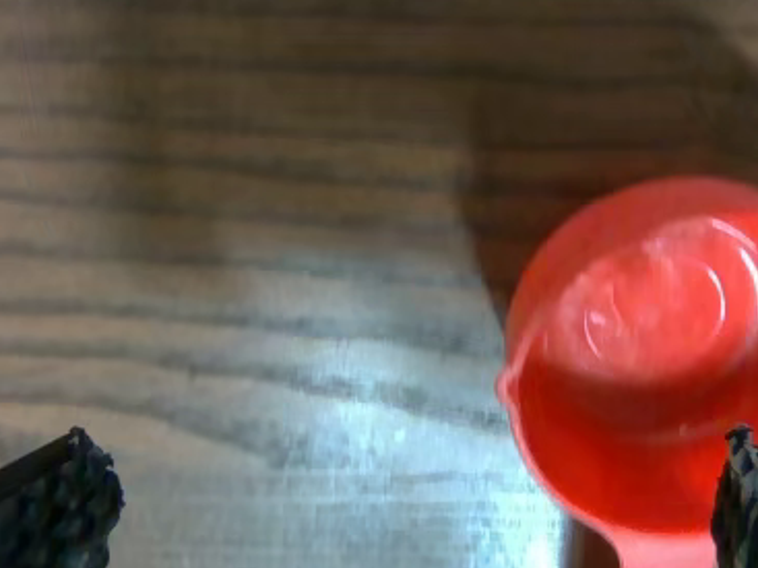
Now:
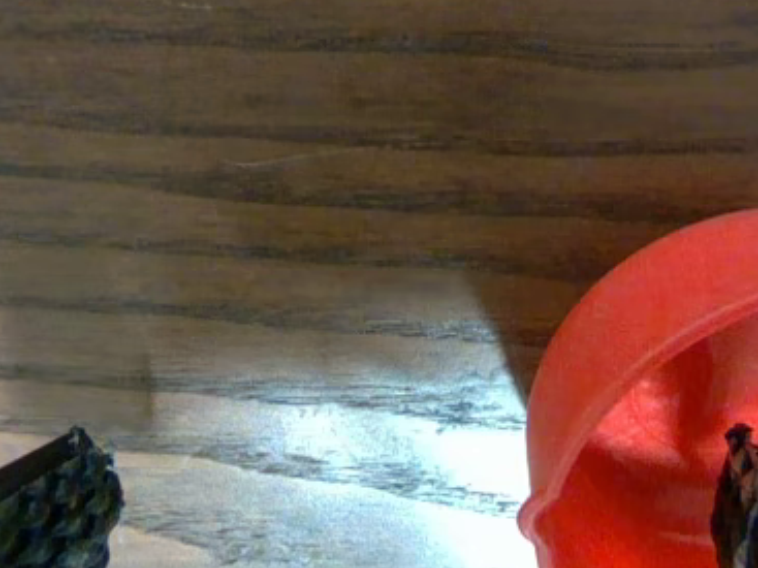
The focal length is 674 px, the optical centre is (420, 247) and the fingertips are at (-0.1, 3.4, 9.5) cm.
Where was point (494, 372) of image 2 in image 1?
[484, 313]
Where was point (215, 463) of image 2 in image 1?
[271, 385]
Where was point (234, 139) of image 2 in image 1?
[295, 138]
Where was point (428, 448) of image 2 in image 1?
[433, 373]
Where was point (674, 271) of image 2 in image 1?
[605, 226]
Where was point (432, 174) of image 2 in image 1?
[436, 163]
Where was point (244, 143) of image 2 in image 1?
[302, 141]
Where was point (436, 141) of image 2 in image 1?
[439, 139]
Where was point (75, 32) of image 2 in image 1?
[187, 62]
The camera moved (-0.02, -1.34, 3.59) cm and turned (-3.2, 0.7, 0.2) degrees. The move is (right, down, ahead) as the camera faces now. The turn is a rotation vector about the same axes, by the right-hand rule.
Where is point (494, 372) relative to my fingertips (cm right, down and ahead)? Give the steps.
Match in image 1: (484, 313)
Lens distortion: small
Without the rotation = (484, 313) rotated by (3.2, -0.7, -0.2) degrees = (476, 275)
Disparity in y = 275 - 372 = -97 px
Pixels from centre = 275 - 247 = 28 px
Depth = (focal length × move down - pixels from centre × move ahead) / disparity = (674 × (-1.34) - 28 × 3.59) / (-97) = (-903.16 - 100.52) / (-97) = -1003.68 / (-97) = 10.3 cm
Right of the camera = (x - centre x) × depth / focal length = (494 - 420) × 10.3 / 674 = 1.1 cm
Down from the camera = (y - centre y) × depth / focal length = (372 - 247) × 10.3 / 674 = 1.9 cm
Offset = (right, down, depth) - fingertips = (1.1, 1.9, 10.3) - (-0.1, 3.4, 9.5) = (1.2, -1.5, 0.8) cm
Is that point where the fingertips would close? maybe
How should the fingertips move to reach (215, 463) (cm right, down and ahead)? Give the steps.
Match in image 1: (271, 385)
Lens distortion: small
Without the rotation = (271, 385) rotated by (3.2, -0.7, -0.2) degrees = (264, 347)
Disparity in y = 347 - 463 = -116 px
Pixels from centre = 347 - 247 = 100 px
Depth = (focal length × move down - pixels from centre × move ahead) / disparity = (674 × (-1.34) - 100 × 3.59) / (-116) = (-903.16 - 359) / (-116) = -1262.16 / (-116) = 10.9 cm
Right of the camera = (x - centre x) × depth / focal length = (215 - 420) × 10.9 / 674 = -3.3 cm
Down from the camera = (y - centre y) × depth / focal length = (463 - 247) × 10.9 / 674 = 3.5 cm
Offset = (right, down, depth) - fingertips = (-3.3, 3.5, 10.9) - (-0.1, 3.4, 9.5) = (-3.2, 0.1, 1.4) cm
Is that point where the fingertips would close? maybe
